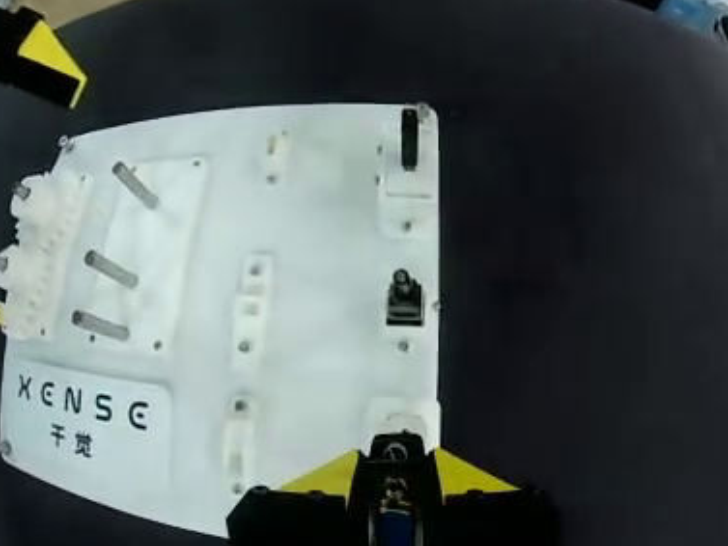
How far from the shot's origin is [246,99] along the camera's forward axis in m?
0.263

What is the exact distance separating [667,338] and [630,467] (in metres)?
0.079

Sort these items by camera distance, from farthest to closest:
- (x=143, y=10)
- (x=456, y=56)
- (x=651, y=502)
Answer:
(x=143, y=10), (x=456, y=56), (x=651, y=502)

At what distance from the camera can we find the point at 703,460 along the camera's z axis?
0.160 meters

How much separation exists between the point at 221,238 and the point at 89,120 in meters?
0.204

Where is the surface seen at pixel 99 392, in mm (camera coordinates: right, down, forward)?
(-155, 64, 193)

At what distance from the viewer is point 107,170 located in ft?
0.809

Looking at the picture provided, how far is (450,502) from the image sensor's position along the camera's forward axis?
0.074m

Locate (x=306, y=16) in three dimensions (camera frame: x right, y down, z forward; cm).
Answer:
(-5.5, -21.7, 29.4)

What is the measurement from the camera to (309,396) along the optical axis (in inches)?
7.42

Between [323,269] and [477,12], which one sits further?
[477,12]

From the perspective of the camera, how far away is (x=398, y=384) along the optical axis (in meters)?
0.186

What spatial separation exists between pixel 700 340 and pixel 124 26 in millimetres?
579

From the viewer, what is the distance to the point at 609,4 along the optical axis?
0.988 feet

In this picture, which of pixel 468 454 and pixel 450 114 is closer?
pixel 468 454

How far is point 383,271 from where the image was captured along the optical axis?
0.677 feet

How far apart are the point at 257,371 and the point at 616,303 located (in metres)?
0.197

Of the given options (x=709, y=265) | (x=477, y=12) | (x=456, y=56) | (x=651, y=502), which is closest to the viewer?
(x=651, y=502)

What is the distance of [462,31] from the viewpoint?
0.913ft

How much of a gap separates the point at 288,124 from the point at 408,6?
0.163m

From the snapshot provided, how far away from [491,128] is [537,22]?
15.0cm

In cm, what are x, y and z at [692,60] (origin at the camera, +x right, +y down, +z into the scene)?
(32.2, -23.2, 27.4)
